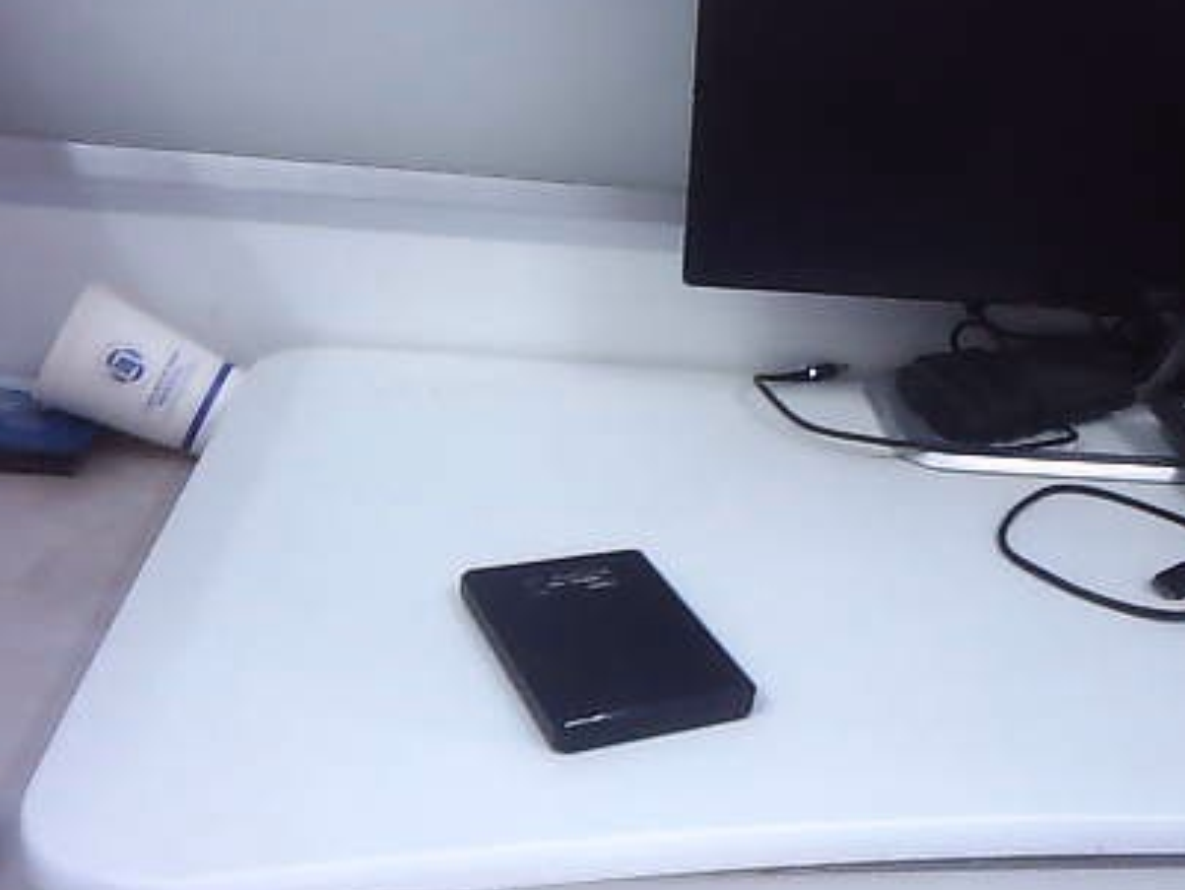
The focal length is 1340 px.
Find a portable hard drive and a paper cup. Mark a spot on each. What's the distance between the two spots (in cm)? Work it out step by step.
Portable hard drive: pixel (610, 649), depth ≈ 51.8 cm
Paper cup: pixel (134, 368), depth ≈ 73.5 cm
Offset in the image plane ≈ 31.6 cm
Depth offset = 73.5 - 51.8 = 21.7 cm
Total distance = √(offset in the image plane² + depth offset²) = √(31.6² + 21.7²) = 38.3 cm
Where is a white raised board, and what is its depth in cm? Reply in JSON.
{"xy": [341, 796], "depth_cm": 44.1}
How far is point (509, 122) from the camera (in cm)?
79.0
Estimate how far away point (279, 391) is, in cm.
73.6
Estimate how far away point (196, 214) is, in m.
0.77
